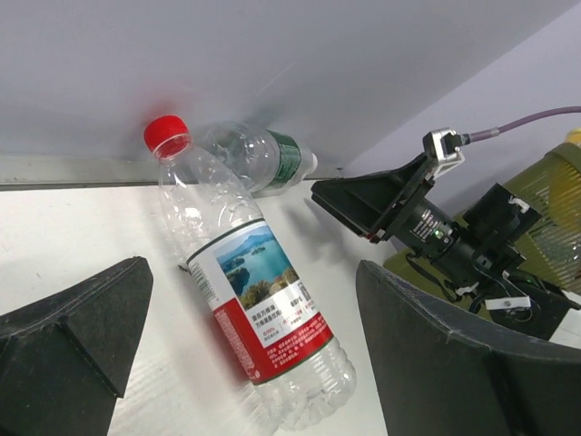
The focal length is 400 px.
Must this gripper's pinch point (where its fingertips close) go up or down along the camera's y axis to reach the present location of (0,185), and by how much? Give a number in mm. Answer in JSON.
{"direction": "up", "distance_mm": 36}

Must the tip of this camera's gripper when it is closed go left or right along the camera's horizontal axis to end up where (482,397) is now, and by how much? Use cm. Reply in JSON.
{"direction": "right", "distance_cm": 4.5}

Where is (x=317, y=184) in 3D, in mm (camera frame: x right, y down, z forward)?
(28, -36, 431)

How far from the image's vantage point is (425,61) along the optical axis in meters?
0.536

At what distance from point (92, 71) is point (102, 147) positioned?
74 mm

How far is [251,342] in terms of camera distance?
23.3 centimetres

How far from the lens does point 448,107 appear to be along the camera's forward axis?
30.16 inches

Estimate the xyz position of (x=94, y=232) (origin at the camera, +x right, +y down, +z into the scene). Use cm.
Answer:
(-11.9, 0.9, 23.1)

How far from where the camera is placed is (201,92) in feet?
0.970

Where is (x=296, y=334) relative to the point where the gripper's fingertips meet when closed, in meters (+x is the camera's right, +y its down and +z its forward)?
(0.018, 0.051, 0.084)

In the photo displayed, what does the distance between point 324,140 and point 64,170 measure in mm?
404

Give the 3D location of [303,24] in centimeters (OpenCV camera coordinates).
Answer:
(0.9, -14.6, 30.0)

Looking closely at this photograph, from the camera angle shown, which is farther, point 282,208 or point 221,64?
point 282,208

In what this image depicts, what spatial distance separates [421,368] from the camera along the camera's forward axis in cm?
8.7

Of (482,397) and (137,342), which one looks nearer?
(482,397)

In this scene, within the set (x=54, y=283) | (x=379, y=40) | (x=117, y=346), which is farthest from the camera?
(x=379, y=40)

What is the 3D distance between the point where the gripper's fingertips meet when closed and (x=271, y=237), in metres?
0.105

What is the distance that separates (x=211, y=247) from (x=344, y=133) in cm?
43.2

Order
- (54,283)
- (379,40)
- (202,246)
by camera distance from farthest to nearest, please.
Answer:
1. (379,40)
2. (202,246)
3. (54,283)

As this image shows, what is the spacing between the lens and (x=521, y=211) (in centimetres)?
41.7

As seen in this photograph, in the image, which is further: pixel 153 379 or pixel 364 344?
pixel 364 344

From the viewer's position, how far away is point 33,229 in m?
0.199

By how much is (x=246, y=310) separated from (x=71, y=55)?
0.552 feet

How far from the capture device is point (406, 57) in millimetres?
487

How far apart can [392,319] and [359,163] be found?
75.9 cm

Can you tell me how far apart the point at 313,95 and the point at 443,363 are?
1.255 feet

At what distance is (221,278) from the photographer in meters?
0.237
